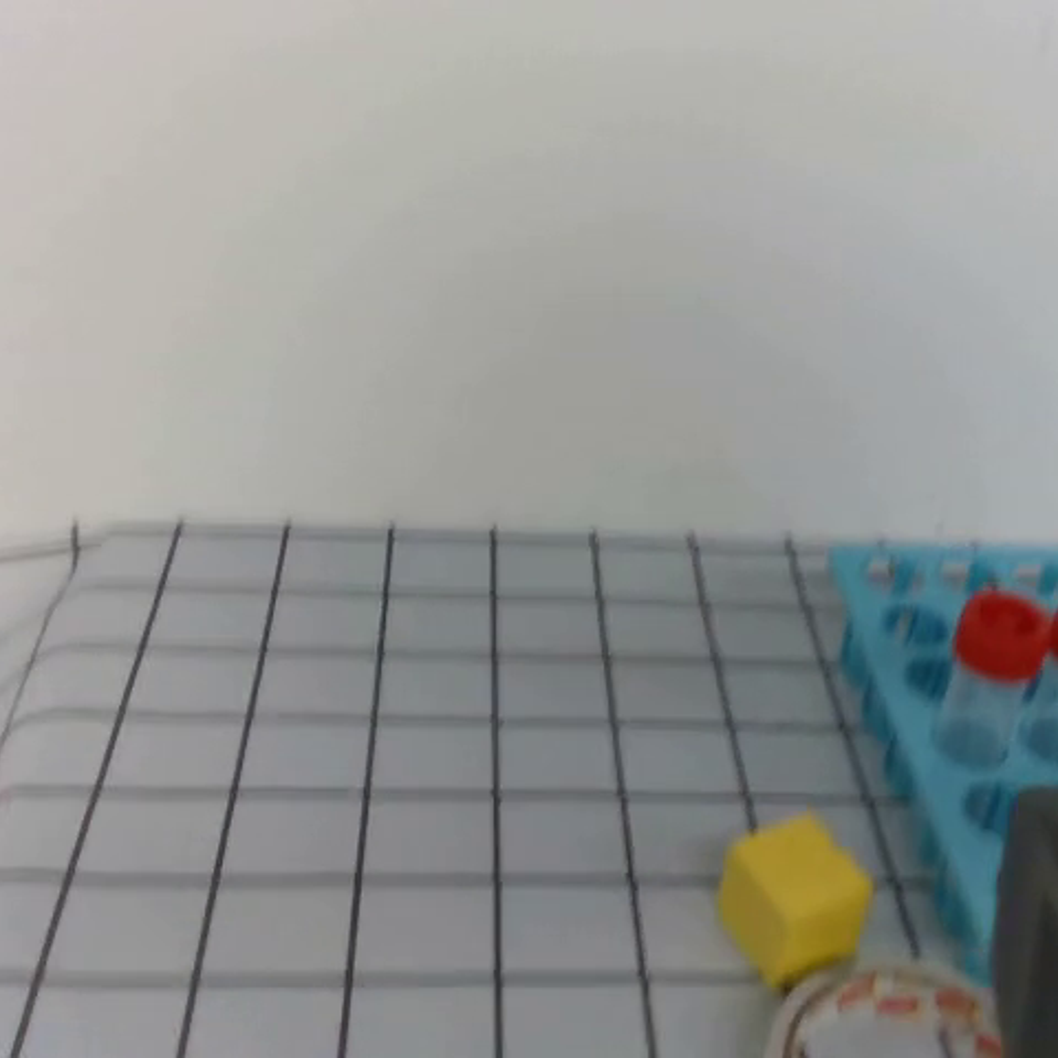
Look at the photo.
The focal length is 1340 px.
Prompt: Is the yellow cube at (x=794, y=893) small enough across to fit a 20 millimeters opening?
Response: nope

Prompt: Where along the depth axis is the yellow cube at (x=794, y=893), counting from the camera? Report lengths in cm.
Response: 46.4 centimeters

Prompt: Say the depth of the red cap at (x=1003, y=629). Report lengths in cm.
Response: 47.7 centimeters

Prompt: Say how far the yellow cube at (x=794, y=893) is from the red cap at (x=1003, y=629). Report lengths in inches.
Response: 4.7 inches

